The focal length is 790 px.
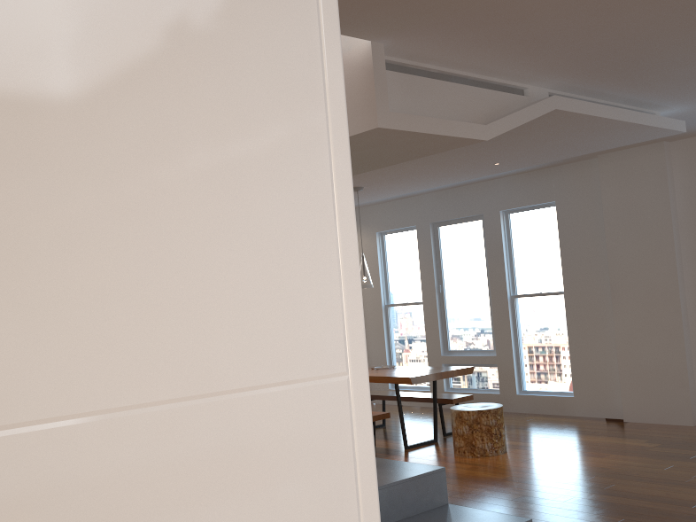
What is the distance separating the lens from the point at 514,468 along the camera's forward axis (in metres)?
6.27

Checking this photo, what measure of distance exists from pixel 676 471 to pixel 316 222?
570cm

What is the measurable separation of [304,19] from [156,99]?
22cm

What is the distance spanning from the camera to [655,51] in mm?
4608

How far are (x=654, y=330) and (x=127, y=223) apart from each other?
775 cm

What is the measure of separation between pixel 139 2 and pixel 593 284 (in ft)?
26.6

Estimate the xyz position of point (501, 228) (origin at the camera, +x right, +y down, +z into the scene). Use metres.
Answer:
(1.78, -0.38, 9.20)

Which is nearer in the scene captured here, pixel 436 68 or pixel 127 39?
pixel 127 39

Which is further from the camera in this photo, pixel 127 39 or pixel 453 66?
pixel 453 66

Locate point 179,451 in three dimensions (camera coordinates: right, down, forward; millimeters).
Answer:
(-157, 177, 723)

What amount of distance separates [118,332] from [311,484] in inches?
10.7

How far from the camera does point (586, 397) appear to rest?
8.44 metres

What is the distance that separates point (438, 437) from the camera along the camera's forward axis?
7.87 metres

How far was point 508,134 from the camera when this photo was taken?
572cm

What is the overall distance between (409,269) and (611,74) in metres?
5.62

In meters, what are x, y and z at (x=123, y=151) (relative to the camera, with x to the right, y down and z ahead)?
(-0.21, -0.10, 0.71)

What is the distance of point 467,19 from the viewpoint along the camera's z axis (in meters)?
3.78

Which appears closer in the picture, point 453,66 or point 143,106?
point 143,106

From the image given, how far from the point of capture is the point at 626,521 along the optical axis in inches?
184

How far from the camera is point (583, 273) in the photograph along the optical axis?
8.43 meters

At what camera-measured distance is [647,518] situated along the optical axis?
15.5ft

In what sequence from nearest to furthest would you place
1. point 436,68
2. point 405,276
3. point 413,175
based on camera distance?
point 436,68
point 413,175
point 405,276

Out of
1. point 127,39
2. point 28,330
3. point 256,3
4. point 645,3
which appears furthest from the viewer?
point 645,3
